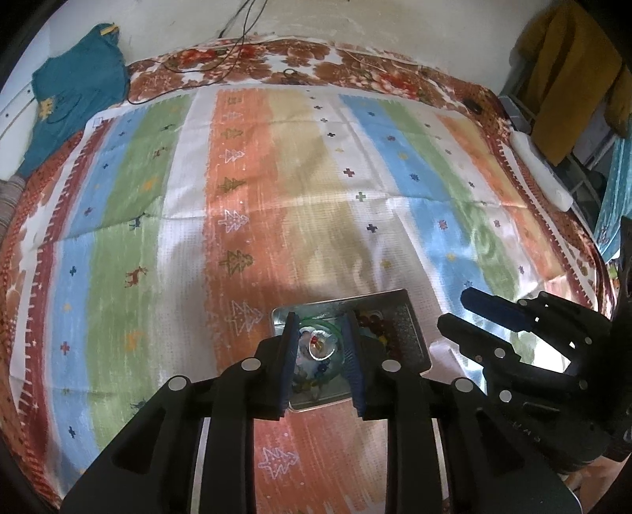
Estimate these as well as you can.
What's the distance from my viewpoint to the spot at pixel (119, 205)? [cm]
28.1 centimetres.
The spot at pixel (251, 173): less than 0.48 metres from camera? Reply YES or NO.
YES.
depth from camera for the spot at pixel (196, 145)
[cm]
36.2 centimetres.
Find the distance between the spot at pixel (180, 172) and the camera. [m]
0.330 metres.
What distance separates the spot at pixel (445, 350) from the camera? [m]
0.267 metres.
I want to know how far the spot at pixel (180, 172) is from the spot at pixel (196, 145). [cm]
7.2 centimetres.
